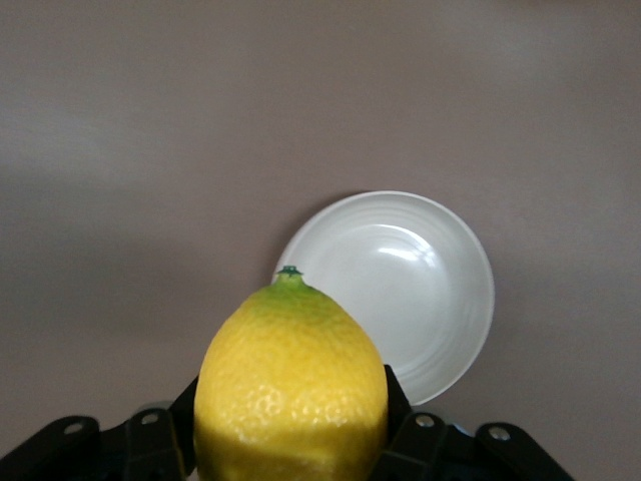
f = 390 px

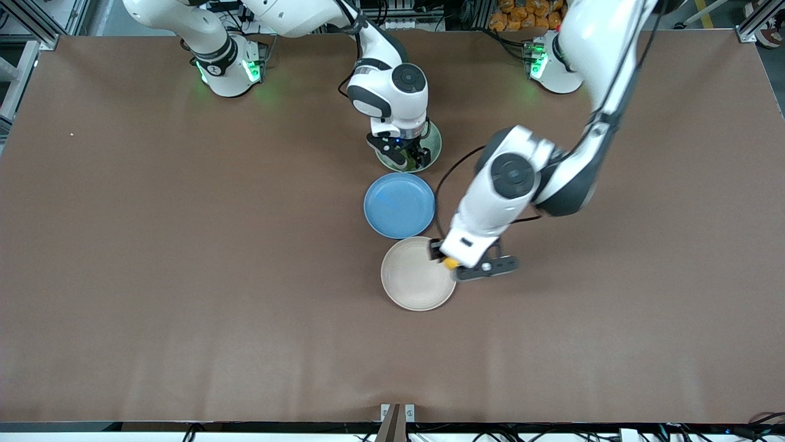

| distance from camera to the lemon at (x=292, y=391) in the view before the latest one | 10.0 cm |
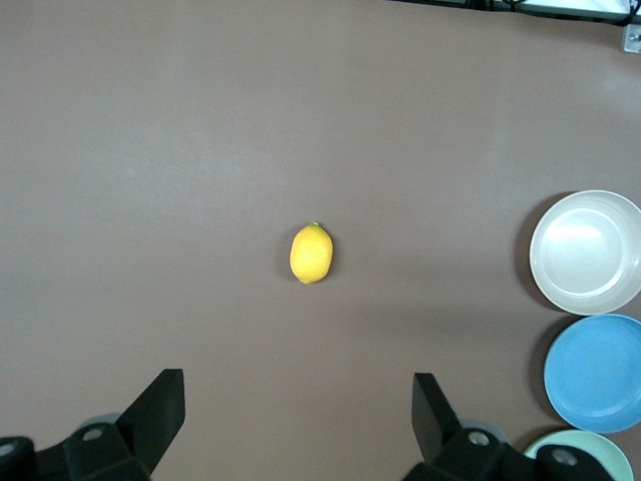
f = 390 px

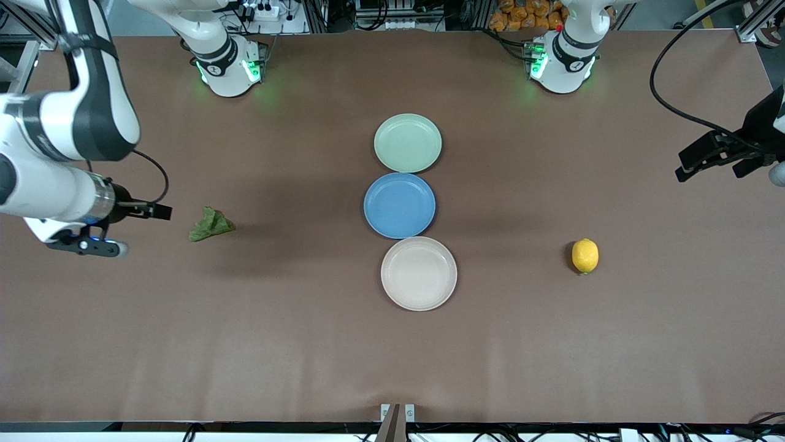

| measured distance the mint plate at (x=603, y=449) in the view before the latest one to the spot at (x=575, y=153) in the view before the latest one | 48.6 cm |
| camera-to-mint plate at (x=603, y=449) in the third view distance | 63.4 cm |
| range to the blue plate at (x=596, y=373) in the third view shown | 63.8 cm |
